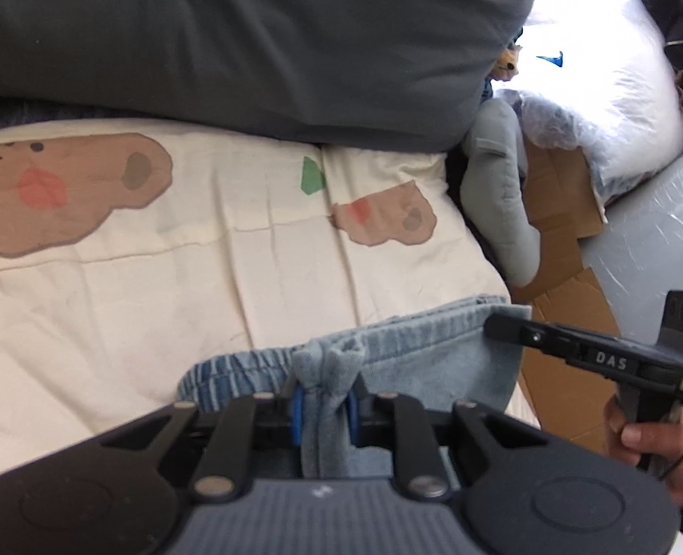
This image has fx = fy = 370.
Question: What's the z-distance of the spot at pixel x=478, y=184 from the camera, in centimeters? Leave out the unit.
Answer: 47.6

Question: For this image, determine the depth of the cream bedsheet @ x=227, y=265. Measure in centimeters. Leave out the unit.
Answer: 25.3

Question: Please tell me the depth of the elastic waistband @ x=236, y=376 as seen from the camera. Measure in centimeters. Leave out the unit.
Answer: 15.8

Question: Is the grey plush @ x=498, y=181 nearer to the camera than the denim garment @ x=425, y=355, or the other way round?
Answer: denim garment

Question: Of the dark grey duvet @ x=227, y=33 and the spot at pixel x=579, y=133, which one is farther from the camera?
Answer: spot at pixel x=579, y=133

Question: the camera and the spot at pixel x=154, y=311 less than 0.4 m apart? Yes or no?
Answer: yes

